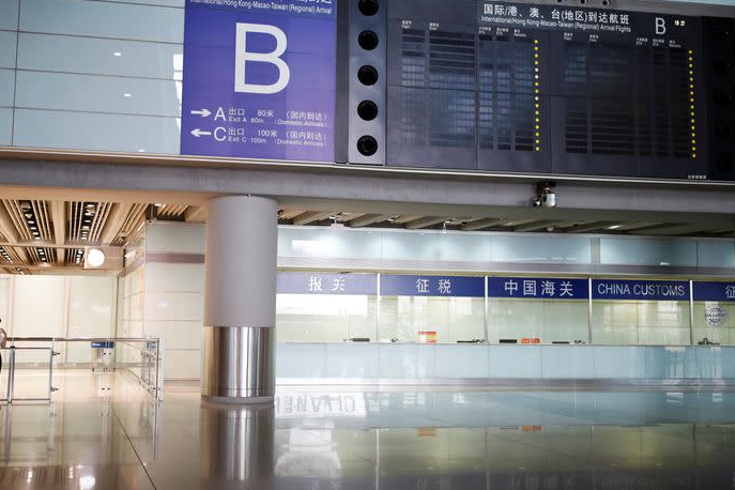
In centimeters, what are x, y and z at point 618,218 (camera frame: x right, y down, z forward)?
(454, -47, 1534)

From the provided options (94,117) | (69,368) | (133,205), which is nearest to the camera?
(94,117)

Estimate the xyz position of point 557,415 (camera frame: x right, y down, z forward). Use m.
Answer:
(2.75, 2.47, 12.31)

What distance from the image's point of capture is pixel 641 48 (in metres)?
13.9

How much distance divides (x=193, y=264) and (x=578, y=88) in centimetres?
1012

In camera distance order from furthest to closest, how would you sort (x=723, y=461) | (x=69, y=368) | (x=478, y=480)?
(x=69, y=368)
(x=723, y=461)
(x=478, y=480)

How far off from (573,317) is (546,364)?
1.48 m

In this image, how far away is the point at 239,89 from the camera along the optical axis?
12761 mm

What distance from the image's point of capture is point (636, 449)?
8.47 m

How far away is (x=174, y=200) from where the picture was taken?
548 inches

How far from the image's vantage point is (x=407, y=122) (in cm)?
1314

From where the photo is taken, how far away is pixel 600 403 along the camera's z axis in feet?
48.7

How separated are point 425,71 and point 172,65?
3.90 m

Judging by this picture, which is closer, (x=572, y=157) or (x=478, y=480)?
(x=478, y=480)

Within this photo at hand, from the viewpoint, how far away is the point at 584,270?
2070 cm

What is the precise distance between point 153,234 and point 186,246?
0.81 meters

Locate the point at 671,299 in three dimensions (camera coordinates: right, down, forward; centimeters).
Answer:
(766, 136, 2150)

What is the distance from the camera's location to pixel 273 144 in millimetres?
12835

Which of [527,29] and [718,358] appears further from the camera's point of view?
[718,358]

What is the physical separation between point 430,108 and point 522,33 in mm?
1994

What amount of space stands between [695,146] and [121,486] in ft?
36.9

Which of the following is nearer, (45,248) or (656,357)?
(656,357)

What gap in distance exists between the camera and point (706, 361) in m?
21.3
